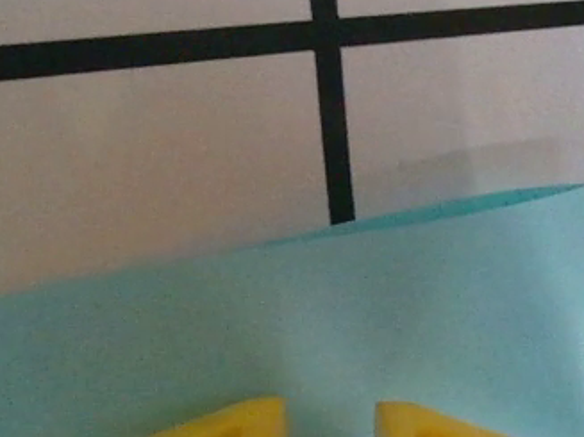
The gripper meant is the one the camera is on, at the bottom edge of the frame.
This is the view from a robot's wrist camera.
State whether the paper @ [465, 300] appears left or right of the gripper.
Right.
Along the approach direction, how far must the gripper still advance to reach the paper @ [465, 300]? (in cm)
Approximately 2.1 centimeters.
